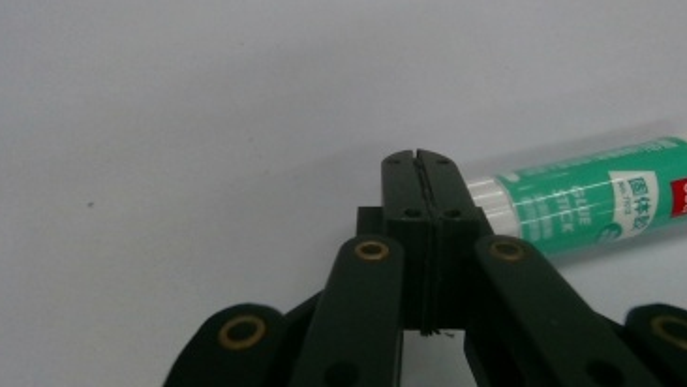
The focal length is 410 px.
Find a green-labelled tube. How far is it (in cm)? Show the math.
Pixel: (620, 200)
Edges: (615, 148), (634, 235)
Size in the image = sqrt((634 - 615)^2 + (235 - 148)^2) = 89 px
True size: about 2.4 cm
Depth = focal length * true size / size in the image = 410 * 2.4 / 89 = 11.1 cm
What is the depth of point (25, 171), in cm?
12.4
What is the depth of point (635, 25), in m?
0.165
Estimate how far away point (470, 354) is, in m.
0.075
